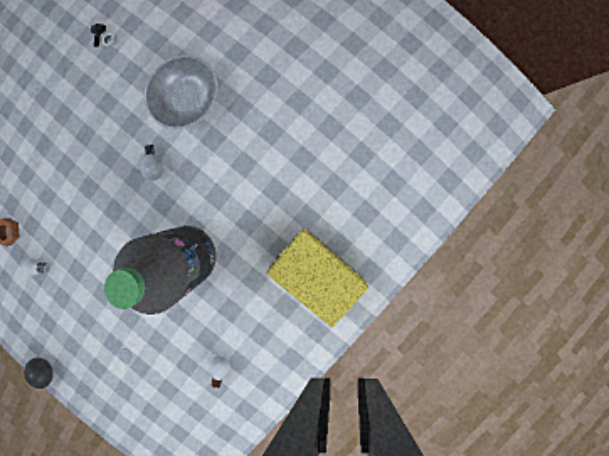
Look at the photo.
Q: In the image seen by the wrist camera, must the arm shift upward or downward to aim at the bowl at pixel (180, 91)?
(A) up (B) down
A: (A) up
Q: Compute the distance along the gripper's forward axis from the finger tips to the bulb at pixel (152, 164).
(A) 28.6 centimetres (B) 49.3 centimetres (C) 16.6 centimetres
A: (A) 28.6 centimetres
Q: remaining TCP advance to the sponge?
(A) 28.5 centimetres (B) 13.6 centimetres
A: (A) 28.5 centimetres
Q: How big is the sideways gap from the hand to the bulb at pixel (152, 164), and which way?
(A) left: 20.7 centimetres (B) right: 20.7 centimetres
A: (A) left: 20.7 centimetres
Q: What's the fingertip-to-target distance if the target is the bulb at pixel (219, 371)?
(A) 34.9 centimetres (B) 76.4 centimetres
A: (A) 34.9 centimetres
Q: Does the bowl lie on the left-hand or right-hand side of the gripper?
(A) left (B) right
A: (A) left
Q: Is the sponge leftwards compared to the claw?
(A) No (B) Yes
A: (B) Yes
